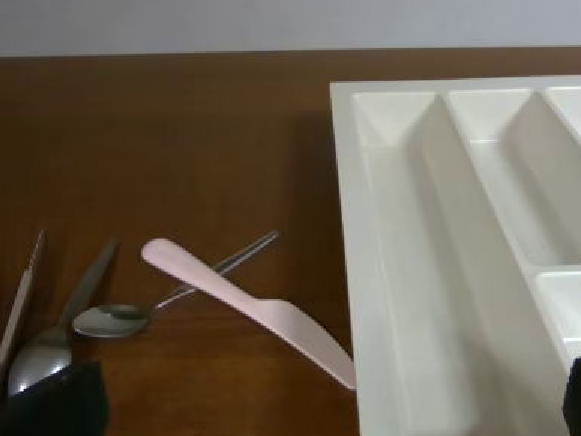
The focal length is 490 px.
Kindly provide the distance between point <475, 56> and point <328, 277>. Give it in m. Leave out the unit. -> 0.388
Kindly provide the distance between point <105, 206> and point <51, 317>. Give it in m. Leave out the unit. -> 0.105
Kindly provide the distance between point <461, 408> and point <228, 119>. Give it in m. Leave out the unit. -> 0.340
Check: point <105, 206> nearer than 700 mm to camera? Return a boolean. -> true
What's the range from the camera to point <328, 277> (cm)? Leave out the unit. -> 31.9
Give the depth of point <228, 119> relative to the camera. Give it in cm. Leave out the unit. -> 48.2
